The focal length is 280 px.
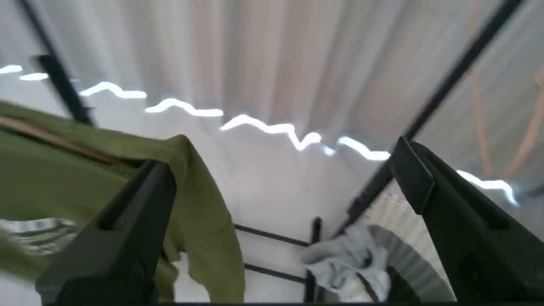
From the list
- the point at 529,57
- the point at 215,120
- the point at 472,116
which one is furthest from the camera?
the point at 215,120

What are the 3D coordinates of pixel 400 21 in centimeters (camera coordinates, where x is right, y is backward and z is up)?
(45.0, -94.1, 45.3)

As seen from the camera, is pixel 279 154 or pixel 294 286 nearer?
pixel 294 286

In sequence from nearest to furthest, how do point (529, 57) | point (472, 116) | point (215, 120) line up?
point (529, 57)
point (472, 116)
point (215, 120)

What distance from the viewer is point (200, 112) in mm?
1460

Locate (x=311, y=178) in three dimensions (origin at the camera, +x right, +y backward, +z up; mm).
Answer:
(195, -1308, -119)

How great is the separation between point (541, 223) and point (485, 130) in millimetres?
450

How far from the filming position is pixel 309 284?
39.54 inches

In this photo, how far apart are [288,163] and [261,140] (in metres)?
0.189

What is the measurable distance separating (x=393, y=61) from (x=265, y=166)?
70.0cm

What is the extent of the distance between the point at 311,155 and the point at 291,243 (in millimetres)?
470

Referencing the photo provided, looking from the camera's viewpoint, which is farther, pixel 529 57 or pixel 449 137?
pixel 449 137

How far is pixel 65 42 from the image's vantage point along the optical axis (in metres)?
1.251

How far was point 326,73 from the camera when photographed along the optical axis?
114.2 centimetres

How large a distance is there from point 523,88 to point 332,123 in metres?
0.732

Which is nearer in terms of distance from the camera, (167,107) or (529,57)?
(529,57)

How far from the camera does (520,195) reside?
130.0cm

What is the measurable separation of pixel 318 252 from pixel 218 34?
91.0 cm

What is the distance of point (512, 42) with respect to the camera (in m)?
0.925

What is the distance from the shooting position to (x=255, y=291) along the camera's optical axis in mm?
1001

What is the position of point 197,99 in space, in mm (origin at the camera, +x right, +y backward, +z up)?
(-375, -1417, 274)

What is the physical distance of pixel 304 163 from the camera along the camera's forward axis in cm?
135.8

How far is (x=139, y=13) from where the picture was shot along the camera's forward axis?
1099 mm
